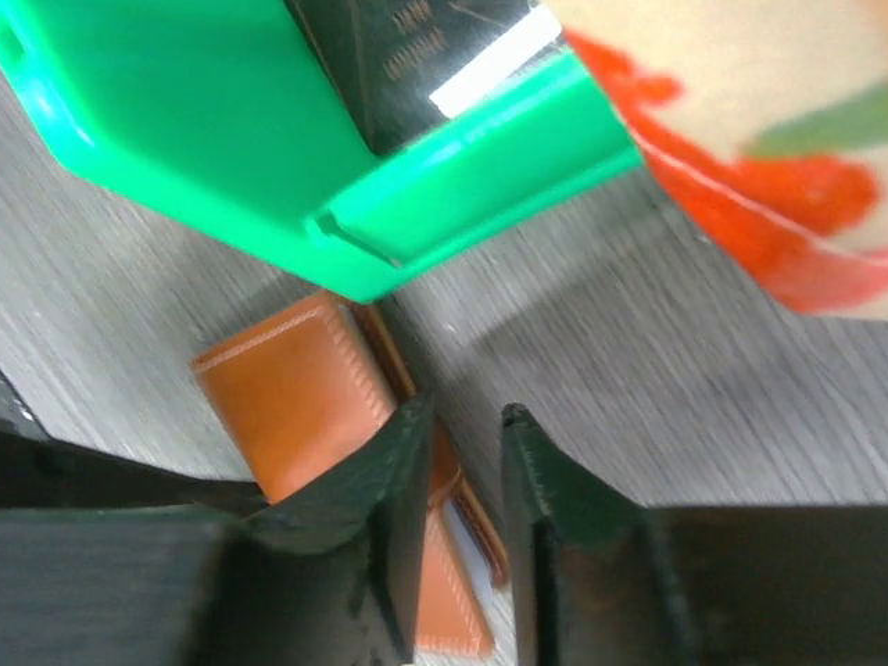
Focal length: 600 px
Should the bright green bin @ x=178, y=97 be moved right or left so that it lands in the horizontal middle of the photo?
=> Right.
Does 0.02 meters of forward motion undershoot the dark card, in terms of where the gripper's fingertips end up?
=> Yep.
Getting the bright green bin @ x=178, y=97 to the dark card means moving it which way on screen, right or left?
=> Right.
